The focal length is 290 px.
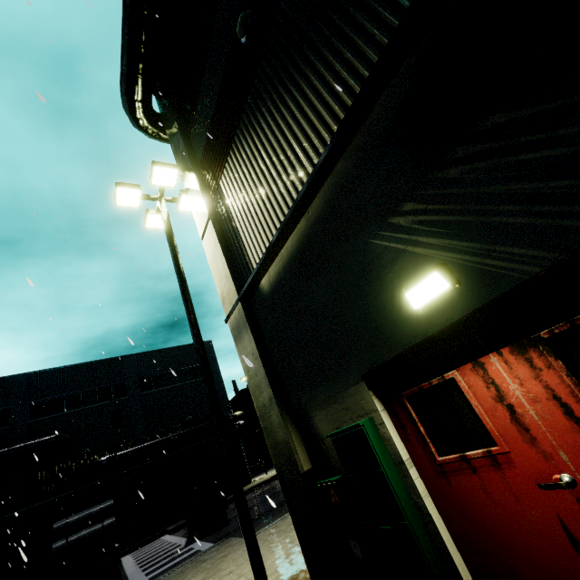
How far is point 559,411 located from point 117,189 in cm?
996

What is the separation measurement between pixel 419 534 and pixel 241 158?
6.64 meters

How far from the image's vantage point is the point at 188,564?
9.10 meters

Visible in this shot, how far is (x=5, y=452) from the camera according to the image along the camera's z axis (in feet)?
67.6

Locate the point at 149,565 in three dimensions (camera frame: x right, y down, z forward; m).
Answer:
(-6.29, 12.31, 12.94)

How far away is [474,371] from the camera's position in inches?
110

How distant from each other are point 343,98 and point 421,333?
10.1 feet

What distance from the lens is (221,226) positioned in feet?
23.6

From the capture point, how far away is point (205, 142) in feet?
25.3

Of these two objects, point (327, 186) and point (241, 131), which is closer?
point (327, 186)

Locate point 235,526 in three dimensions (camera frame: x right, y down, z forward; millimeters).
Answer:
(-2484, 10697, 13141)

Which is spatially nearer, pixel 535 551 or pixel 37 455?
pixel 535 551

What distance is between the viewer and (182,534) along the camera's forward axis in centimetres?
1756

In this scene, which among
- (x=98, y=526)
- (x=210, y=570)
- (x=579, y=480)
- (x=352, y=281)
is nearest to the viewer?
(x=579, y=480)

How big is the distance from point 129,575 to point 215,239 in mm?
15806

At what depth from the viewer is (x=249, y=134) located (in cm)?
576

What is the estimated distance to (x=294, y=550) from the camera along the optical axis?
6.35 metres

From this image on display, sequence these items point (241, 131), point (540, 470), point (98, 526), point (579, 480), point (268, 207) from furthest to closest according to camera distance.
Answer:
1. point (98, 526)
2. point (241, 131)
3. point (268, 207)
4. point (540, 470)
5. point (579, 480)

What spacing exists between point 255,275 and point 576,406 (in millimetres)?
4509

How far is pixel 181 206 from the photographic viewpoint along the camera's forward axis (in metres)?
9.55

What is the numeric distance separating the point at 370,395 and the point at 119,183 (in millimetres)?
8617

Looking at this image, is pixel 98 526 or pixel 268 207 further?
pixel 98 526

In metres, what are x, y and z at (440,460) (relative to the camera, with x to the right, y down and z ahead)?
(1.62, 1.84, 3.12)
